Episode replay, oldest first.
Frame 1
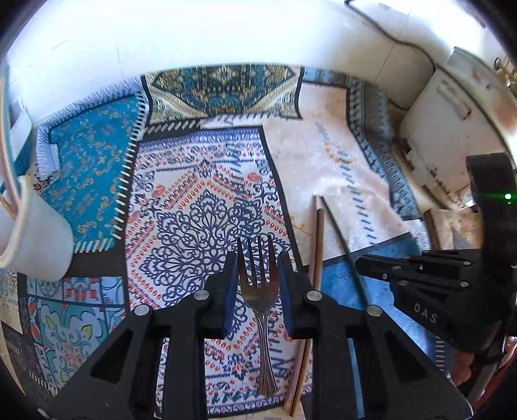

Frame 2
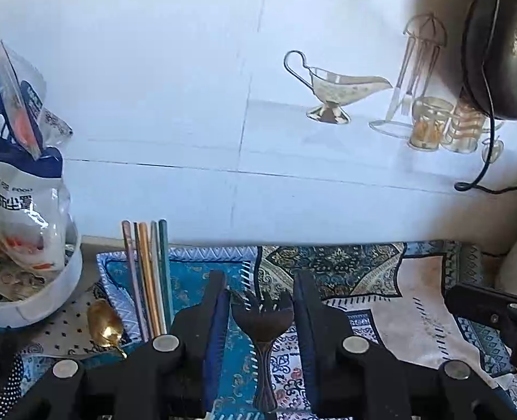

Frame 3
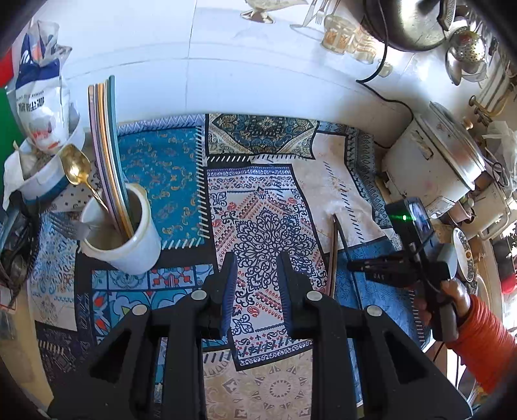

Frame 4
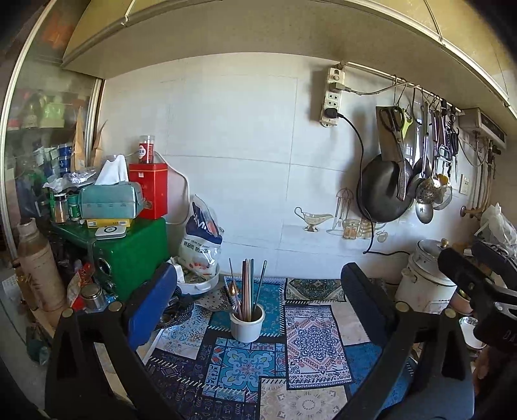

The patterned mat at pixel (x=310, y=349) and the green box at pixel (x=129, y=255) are 22.5 inches apart.
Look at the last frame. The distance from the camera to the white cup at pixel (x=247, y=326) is 17.1 inches.
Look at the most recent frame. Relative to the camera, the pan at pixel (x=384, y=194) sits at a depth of 20.7 inches.
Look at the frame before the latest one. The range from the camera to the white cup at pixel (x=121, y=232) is 7.8 inches.
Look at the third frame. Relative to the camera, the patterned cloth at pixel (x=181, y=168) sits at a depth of 13.2 inches.
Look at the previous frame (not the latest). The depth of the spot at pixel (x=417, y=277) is 6.4 inches.
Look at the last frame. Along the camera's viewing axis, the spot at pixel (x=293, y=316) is 22.7 inches out.
